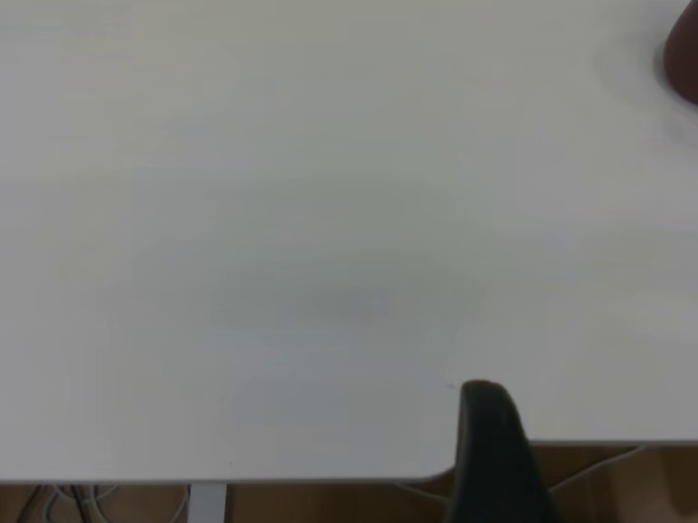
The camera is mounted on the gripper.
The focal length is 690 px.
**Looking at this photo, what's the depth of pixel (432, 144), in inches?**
The z-distance from the camera to pixel (432, 144) is 22.6 inches.

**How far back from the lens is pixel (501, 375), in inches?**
In this image, the depth of pixel (501, 375) is roughly 19.1 inches.

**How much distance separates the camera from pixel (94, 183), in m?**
Measured from the camera, pixel (94, 183) is 0.551 meters away.

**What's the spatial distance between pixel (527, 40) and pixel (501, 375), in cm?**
Measured in 3D, the distance from pixel (527, 40) to pixel (501, 375) is 31.8 centimeters.

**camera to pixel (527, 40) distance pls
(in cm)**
The z-distance from the camera to pixel (527, 40) is 62.6 centimeters.

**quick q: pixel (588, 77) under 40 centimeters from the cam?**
No.

